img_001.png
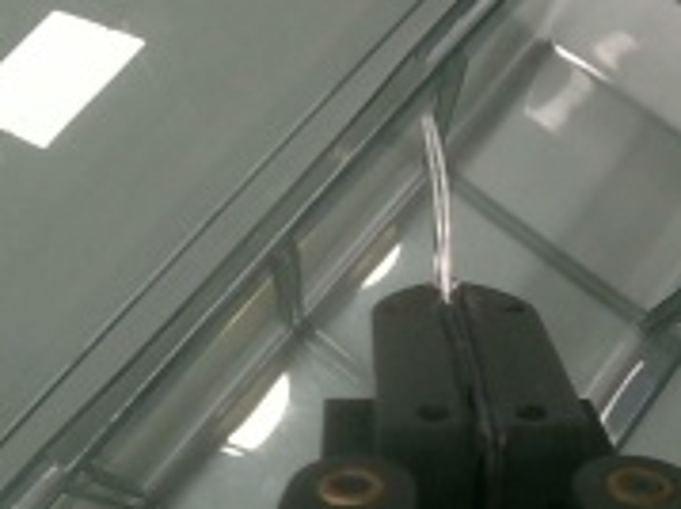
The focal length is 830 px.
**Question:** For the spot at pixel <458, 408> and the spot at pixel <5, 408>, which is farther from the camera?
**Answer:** Between the spot at pixel <5, 408> and the spot at pixel <458, 408>, the one that lies farther from the camera is the spot at pixel <5, 408>.

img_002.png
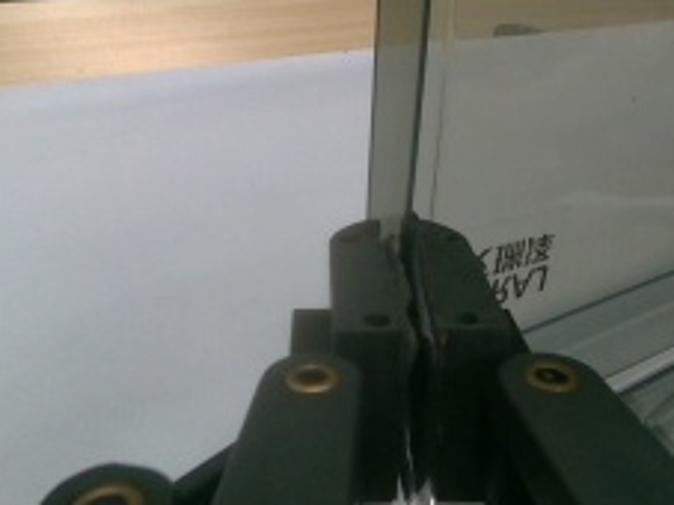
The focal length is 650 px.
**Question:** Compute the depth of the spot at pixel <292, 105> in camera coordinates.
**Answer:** The z-distance from the camera to the spot at pixel <292, 105> is 26.3 centimeters.

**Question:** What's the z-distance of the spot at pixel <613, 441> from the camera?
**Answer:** Along the camera's viewing axis, the spot at pixel <613, 441> is 6.1 centimeters out.

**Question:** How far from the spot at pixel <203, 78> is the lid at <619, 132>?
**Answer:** The lid at <619, 132> and the spot at pixel <203, 78> are 16.7 centimeters apart.

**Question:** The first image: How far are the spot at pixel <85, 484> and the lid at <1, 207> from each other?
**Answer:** The direct distance between the spot at pixel <85, 484> and the lid at <1, 207> works out to 6.4 centimeters.

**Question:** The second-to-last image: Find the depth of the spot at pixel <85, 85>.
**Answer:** The range from the camera to the spot at pixel <85, 85> is 19.5 centimeters.

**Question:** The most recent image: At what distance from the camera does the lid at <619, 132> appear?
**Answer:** The z-distance from the camera to the lid at <619, 132> is 16.1 centimeters.

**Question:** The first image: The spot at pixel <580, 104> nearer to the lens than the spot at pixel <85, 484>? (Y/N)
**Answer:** N

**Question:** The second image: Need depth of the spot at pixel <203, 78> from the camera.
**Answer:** By my estimate, the spot at pixel <203, 78> is 26.3 centimeters from the camera.

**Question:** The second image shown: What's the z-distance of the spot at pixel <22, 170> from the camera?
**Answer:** The camera sees the spot at pixel <22, 170> at a depth of 20.8 centimeters.

